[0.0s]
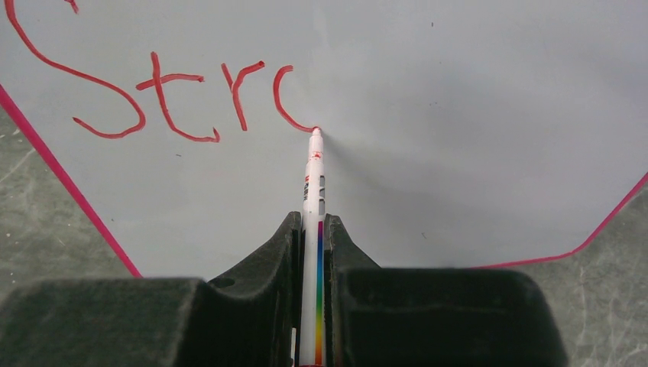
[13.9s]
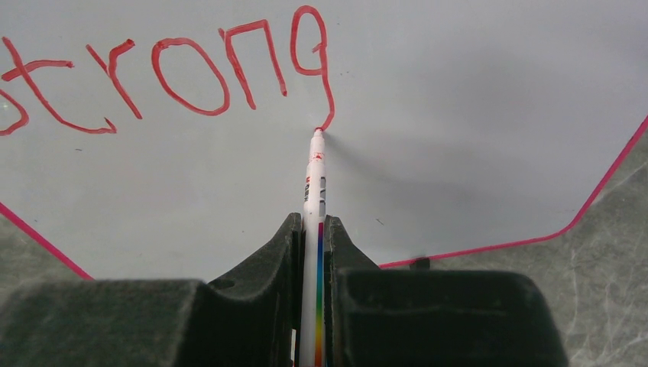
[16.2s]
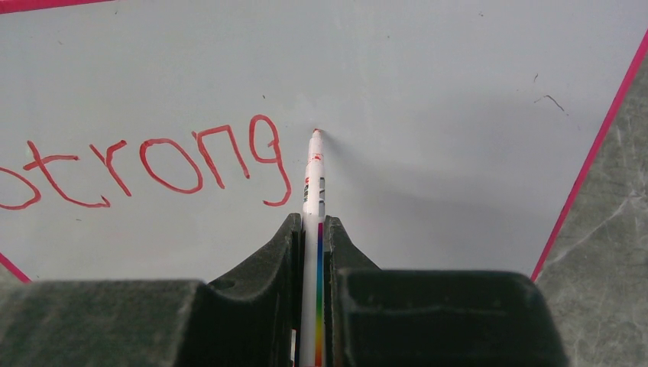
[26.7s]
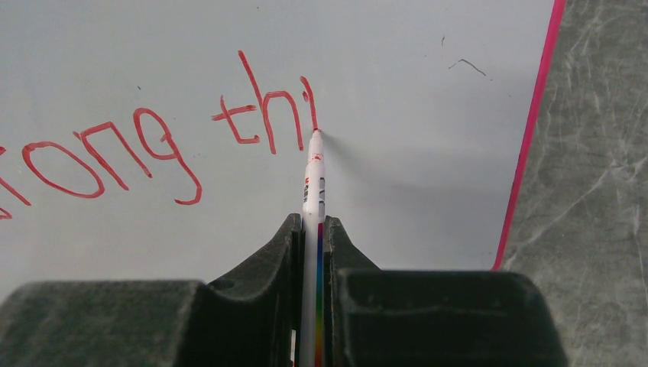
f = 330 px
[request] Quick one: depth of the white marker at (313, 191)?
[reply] 0.150 metres
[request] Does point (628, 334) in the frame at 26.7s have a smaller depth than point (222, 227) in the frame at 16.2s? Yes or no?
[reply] No
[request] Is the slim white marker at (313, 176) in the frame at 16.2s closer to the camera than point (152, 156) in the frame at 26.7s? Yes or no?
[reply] Yes
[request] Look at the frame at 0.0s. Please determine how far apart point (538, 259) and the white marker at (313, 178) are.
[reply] 0.303 metres
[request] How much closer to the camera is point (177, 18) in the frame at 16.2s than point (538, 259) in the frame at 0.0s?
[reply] 0.191 metres
